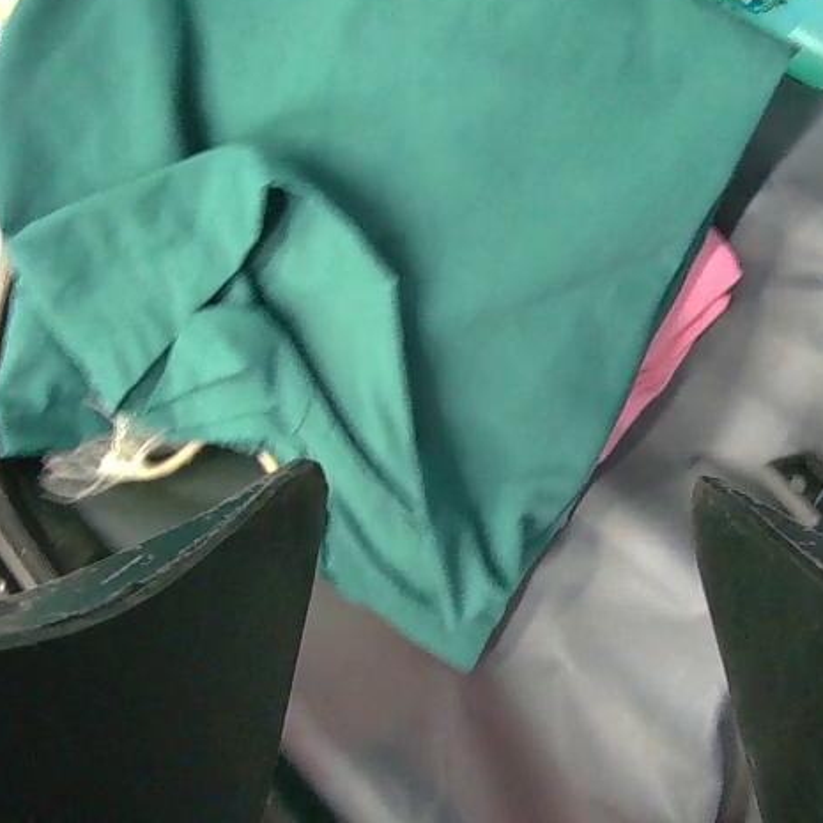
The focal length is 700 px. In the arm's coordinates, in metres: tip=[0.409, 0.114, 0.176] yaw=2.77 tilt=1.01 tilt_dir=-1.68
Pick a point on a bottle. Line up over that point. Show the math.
Bottle: at (813, 16)
Where the gripper would land: (642, 480)
Offset right in the image ≈ 0.072 m
Offset up in the image ≈ 0.175 m
Image right, in the arm's axes = (cos(yaw), sin(yaw)) = (cos(2.77), sin(2.77)) = (-0.932, 0.363)
Image up, in the arm's axes = (-sin(yaw), cos(yaw)) = (-0.363, -0.932)
Move = offset right × image right + offset up × image up = 0.072 × (-0.932, 0.363) + 0.175 × (-0.363, -0.932) = (-0.131, -0.137) m
New position = tip + move = (0.409, 0.114) + (-0.131, -0.137) = (0.278, -0.023) m
Length of the move = √((-0.131)² + (-0.137)²) = 0.190 m
Lined up before moving (within 0.02 m)? 0.190 ≥ 0.02, so no
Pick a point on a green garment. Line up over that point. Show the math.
Green garment: at (360, 222)
Where the gripper would land: (642, 480)
Offset right in the image ≈ -0.077 m
Offset up in the image ≈ 0.091 m
Image right, in the arm's axes = (cos(yaw), sin(yaw)) = (cos(2.77), sin(2.77)) = (-0.932, 0.363)
Image up, in the arm's axes = (-sin(yaw), cos(yaw)) = (-0.363, -0.932)
Move = offset right × image right + offset up × image up = -0.077 × (-0.932, 0.363) + 0.091 × (-0.363, -0.932) = (0.039, -0.113) m
New position = tip + move = (0.409, 0.114) + (0.039, -0.113) = (0.448, 0.001) m
Length of the move = √(0.039² + (-0.113)²) = 0.120 m
Lined up before moving (within 0.02 m)? 0.120 ≥ 0.02, so no
